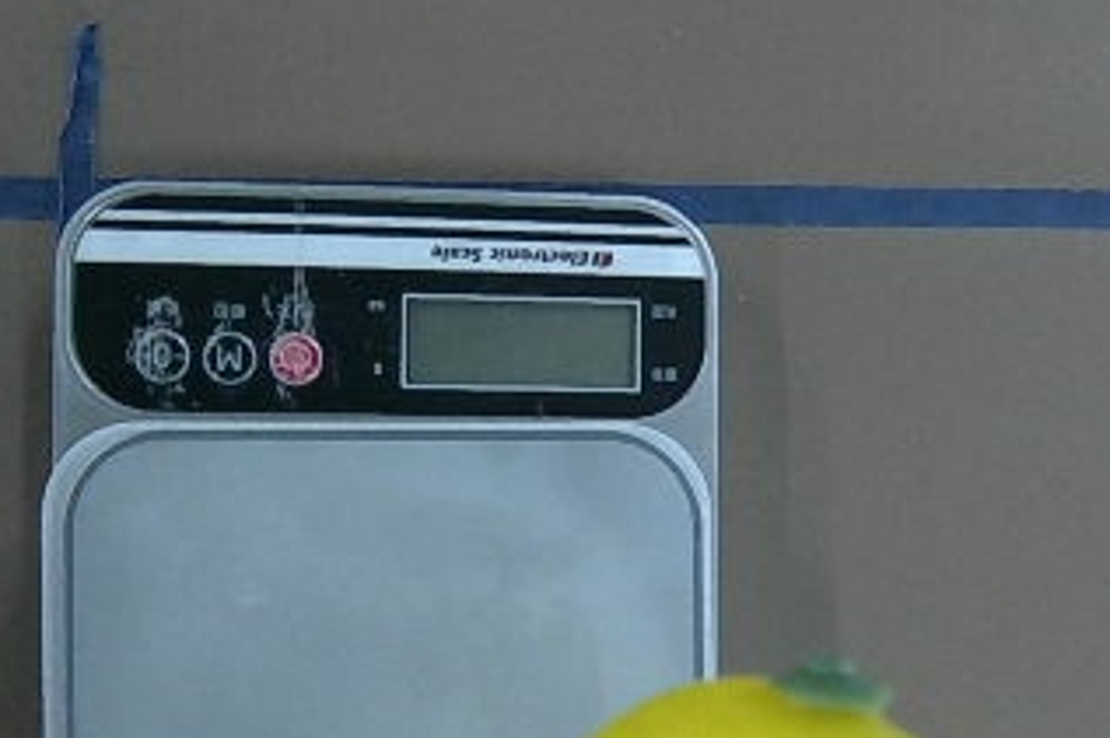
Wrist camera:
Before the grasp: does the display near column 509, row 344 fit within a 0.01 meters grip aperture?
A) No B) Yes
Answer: A) No
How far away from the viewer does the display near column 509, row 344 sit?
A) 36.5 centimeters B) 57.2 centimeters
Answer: A) 36.5 centimeters
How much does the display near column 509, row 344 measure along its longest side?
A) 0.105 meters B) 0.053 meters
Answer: B) 0.053 meters
